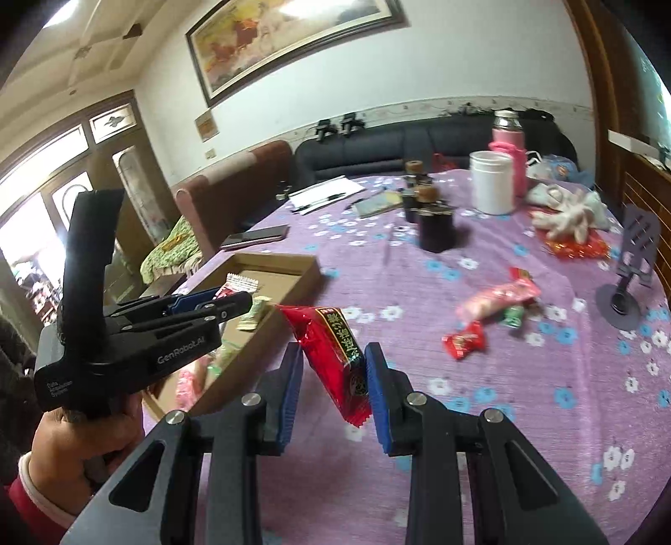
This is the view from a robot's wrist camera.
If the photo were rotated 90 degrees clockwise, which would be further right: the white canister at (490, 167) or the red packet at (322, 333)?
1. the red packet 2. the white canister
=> 2
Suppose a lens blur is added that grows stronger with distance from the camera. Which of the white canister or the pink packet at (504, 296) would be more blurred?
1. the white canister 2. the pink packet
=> 1
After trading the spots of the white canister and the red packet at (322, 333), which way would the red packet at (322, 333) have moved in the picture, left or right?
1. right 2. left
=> 1
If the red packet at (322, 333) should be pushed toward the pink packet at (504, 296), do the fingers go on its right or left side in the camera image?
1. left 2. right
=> 1
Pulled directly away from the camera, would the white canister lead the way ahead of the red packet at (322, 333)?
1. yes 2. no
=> 1
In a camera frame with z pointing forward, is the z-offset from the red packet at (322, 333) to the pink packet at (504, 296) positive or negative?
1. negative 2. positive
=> 2
